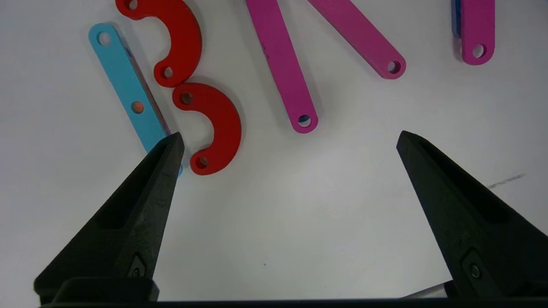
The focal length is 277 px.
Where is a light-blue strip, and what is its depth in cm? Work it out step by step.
Position in the image: (128, 90)
Edge pixels: (114, 91), (143, 77)
Span in pixels = sqrt((143 - 114)^2 + (91 - 77)^2) = 32 px
Real span: about 2.3 cm
Depth = focal length * real span / span in pixels = 277 * 2.3 / 32 = 19.9 cm
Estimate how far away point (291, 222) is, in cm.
23.5
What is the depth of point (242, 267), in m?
0.246
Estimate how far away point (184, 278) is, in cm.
25.1
